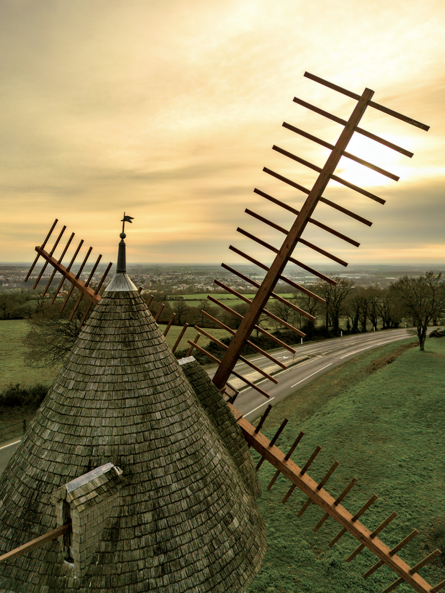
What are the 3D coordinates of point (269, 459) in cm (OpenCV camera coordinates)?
(119, 417, 816)

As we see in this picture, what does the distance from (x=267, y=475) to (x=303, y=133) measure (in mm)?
19052

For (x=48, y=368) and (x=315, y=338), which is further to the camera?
(x=315, y=338)

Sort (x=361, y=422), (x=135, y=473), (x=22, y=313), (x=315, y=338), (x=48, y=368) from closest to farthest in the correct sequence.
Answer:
(x=135, y=473)
(x=361, y=422)
(x=48, y=368)
(x=22, y=313)
(x=315, y=338)

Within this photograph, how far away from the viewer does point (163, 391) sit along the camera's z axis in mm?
6031

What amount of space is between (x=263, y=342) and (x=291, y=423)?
23818 millimetres

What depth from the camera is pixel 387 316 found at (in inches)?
2899

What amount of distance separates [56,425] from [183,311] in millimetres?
41217

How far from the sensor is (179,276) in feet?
229

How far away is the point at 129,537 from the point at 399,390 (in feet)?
106

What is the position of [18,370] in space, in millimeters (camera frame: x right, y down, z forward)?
(-22409, 8121, 35156)

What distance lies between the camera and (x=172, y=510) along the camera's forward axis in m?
5.32

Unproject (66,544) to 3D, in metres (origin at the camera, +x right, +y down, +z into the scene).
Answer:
(-2.40, 3.81, 4.91)

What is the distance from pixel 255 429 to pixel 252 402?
25.5 meters

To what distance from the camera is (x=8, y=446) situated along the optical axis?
2256cm

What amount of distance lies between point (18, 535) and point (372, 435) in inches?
945

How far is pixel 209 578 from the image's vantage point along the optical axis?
5.28m

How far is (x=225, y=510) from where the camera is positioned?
5.96m

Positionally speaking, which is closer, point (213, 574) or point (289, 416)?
point (213, 574)

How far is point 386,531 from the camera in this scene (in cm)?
1462

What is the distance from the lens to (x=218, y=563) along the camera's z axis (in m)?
5.46

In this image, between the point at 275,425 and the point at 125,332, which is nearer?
the point at 125,332

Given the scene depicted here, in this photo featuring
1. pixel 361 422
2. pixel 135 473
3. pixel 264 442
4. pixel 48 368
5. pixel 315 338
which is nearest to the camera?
pixel 135 473
